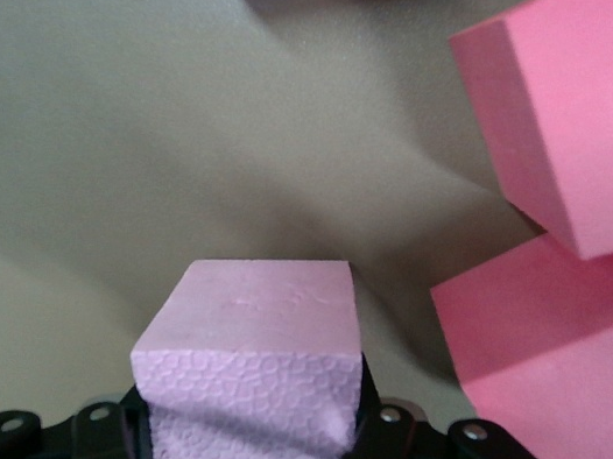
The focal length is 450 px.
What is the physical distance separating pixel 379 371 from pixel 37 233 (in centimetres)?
15.6

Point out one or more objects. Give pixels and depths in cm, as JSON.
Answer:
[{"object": "pale pink matte foam cube", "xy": [253, 379], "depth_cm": 12.0}]

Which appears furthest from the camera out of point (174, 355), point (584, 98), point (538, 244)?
point (538, 244)

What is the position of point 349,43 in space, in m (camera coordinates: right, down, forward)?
(0.014, -0.063, 0.152)

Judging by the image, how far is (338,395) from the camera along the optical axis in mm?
121

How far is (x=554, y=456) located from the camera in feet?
0.410

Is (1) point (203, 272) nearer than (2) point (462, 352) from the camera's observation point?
No

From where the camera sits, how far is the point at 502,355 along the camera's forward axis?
4.86 inches

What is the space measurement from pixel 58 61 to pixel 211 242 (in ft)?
0.294

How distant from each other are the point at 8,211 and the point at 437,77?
180 mm

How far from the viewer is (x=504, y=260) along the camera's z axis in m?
0.165

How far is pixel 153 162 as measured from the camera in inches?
6.79

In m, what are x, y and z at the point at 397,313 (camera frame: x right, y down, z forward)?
(0.036, 0.033, 0.182)

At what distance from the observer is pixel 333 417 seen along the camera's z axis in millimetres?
124

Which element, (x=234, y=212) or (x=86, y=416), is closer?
(x=86, y=416)

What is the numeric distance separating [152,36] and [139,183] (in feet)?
0.181

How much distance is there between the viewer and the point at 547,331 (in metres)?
0.122

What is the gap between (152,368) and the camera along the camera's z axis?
4.73 inches
